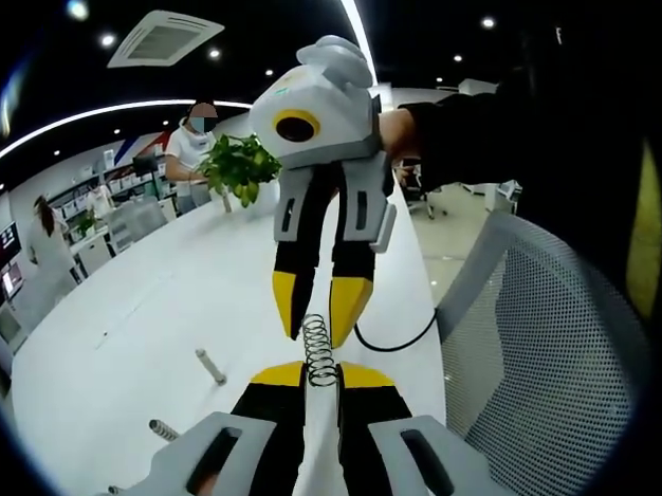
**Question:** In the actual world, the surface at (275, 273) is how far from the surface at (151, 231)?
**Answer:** 2.468 m

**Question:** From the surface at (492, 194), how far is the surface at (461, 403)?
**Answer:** 3.454 m

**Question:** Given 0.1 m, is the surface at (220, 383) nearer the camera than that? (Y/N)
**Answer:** N

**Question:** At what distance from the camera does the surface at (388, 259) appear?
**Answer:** 0.431 m

